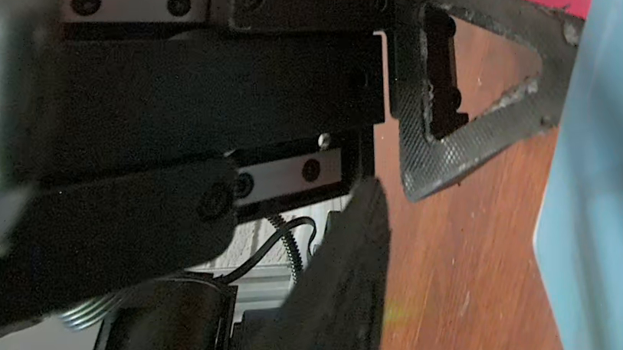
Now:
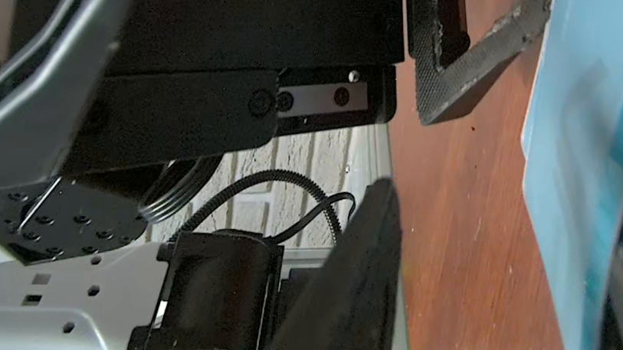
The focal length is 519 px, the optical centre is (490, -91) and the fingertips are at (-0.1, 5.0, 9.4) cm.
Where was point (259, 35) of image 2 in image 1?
[211, 111]
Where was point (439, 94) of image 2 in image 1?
[430, 170]
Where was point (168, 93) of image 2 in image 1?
[94, 207]
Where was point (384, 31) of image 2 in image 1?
[361, 88]
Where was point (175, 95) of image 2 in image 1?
[102, 209]
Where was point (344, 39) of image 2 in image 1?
[314, 104]
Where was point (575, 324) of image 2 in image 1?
out of view
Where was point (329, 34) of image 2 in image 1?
[297, 100]
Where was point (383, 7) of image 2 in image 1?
[360, 59]
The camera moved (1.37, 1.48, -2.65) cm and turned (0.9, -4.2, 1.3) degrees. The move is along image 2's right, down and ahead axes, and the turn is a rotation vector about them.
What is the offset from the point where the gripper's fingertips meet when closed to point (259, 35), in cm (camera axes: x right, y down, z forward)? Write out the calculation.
Match in image 1: (211, 111)
Lens distortion: small
Corrected for the turn = (211, 111) rotated by (-0.9, 4.2, -1.3) degrees = (261, 119)
Shift in y = 119 − 35 = 84 px
Pixels from centre = 119 − (-91) = 210 px
Depth = (focal length × move down − pixels from centre × move ahead) / shift = (519 × 1.48 − 210 × (-2.65)) / 84 = (768.12 − (-556.5)) / 84 = 1324.62 / 84 = 15.8 cm
Right of the camera ≈ -7.0 cm
Down from the camera ≈ 3.6 cm
Offset = (right, down, depth) − fingertips = (-7.0, 3.6, 15.8) − (-0.1, 5.0, 9.4) = (-6.9, -1.4, 6.4) cm
Between the fingers? no
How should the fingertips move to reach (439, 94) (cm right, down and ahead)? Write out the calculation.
Match in image 1: (430, 170)
Lens distortion: small
Corrected for the turn = (430, 170) rotated by (-0.9, 4.2, -1.3) degrees = (474, 180)
Shift in y = 180 − 94 = 86 px
Pixels from centre = 180 − (-91) = 271 px
Depth = (focal length × move down − pixels from centre × move ahead) / shift = (519 × 1.48 − 271 × (-2.65)) / 86 = (768.12 − (-718.15)) / 86 = 1486.27 / 86 = 17.3 cm
Right of the camera ≈ -1.7 cm
Down from the camera ≈ 5.8 cm
Offset = (right, down, depth) − fingertips = (-1.7, 5.8, 17.3) − (-0.1, 5.0, 9.4) = (-1.6, 0.8, 7.9) cm
Between the fingers? no
